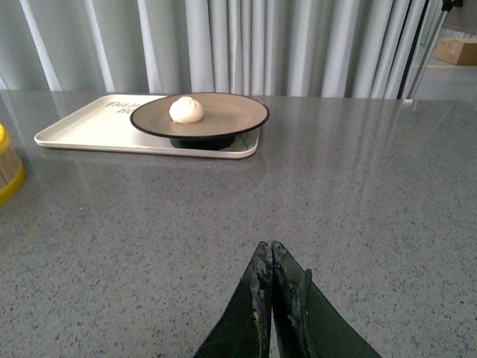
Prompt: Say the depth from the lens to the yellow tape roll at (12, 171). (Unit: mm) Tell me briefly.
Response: Maybe 376 millimeters.

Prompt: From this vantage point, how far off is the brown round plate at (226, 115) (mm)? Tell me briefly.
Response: The depth is 547 millimeters.

